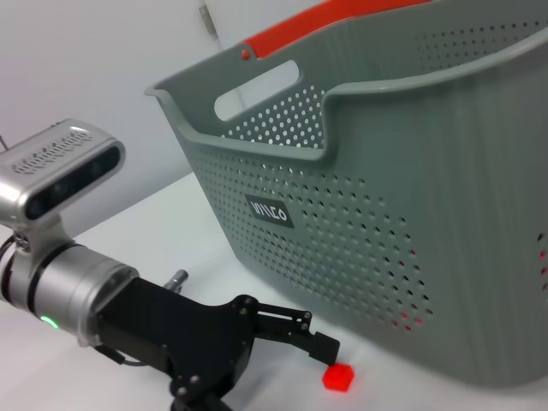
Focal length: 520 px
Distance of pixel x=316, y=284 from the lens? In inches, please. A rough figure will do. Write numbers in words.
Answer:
Fifteen inches.
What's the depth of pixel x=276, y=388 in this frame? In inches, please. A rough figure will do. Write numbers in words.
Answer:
Fourteen inches.
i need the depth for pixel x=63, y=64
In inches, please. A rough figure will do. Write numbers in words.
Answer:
Thirty inches.
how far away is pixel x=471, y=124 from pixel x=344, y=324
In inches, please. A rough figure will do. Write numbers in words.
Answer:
Eight inches.
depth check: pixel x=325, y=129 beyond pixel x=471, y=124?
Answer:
Yes.
